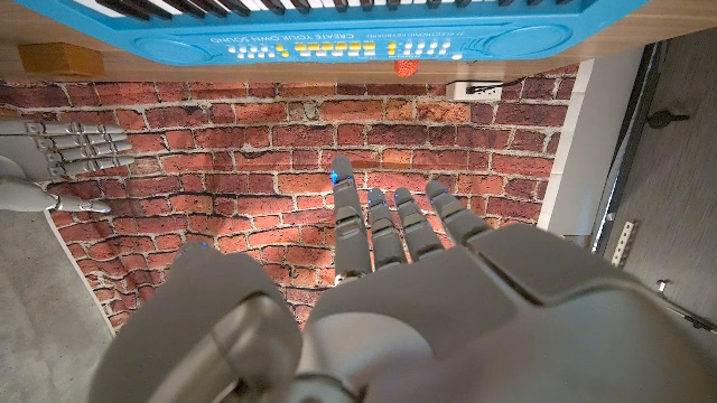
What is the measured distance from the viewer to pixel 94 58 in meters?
0.44

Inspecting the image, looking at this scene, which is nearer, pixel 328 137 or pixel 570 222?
pixel 328 137

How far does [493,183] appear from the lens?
0.83 m

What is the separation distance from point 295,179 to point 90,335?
3.321 feet

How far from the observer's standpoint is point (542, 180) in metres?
0.80

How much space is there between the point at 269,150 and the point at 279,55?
0.57 meters

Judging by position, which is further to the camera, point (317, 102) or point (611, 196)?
point (611, 196)

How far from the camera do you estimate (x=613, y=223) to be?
1507mm

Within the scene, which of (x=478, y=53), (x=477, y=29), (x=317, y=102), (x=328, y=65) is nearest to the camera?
(x=477, y=29)

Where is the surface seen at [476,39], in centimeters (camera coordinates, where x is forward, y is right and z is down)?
(21.6, 10.7, -13.4)

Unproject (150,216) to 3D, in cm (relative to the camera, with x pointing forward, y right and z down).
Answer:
(91.6, -74.4, 3.0)

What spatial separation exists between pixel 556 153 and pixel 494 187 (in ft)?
0.62

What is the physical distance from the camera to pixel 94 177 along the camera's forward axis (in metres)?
0.88

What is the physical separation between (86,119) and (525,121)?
1.41m

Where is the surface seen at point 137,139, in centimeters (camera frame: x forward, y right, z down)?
(83.3, -72.1, -21.1)

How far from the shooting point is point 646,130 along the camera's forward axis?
1359mm

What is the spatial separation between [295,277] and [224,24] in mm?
790

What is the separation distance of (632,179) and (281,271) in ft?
6.36

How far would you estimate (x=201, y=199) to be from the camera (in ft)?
2.92

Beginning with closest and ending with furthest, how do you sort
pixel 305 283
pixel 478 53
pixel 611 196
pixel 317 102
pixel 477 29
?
pixel 477 29
pixel 478 53
pixel 317 102
pixel 305 283
pixel 611 196

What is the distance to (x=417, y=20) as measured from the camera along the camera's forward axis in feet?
0.62

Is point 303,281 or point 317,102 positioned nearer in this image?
point 317,102

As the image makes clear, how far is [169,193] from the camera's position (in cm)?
89.4
